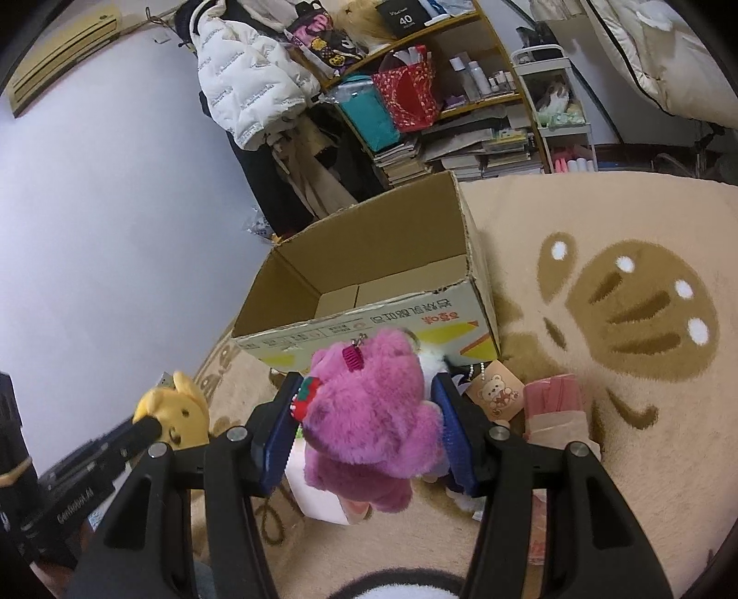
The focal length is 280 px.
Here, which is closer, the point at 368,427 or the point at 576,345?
the point at 368,427

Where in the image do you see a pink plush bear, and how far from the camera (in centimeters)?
[374,419], 8.7 centimeters

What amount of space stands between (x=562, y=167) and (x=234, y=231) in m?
1.47

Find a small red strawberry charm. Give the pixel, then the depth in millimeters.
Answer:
[307, 396], 92 millimeters

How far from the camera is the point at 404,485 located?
0.13 metres

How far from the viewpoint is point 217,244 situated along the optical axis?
1.21 metres

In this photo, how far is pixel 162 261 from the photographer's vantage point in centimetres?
103.1

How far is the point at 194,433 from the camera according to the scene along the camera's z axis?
0.17m

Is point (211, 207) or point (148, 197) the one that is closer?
point (148, 197)

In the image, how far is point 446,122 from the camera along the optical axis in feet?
2.89

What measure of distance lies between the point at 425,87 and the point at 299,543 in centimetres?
112.6

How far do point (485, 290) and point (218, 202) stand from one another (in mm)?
1357

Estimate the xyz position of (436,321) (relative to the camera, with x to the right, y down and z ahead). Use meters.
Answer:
(0.047, 0.011, 0.193)

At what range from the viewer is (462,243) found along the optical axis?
303 millimetres

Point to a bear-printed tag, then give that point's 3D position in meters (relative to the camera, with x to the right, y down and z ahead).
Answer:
(496,391), at (0.105, 0.070, 0.209)

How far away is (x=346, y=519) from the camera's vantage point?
0.573 feet

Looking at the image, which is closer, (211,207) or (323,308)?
(323,308)

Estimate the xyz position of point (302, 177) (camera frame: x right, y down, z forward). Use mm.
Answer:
(-289, -566, 1142)

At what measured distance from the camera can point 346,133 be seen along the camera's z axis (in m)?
1.14

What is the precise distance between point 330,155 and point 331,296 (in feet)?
3.30
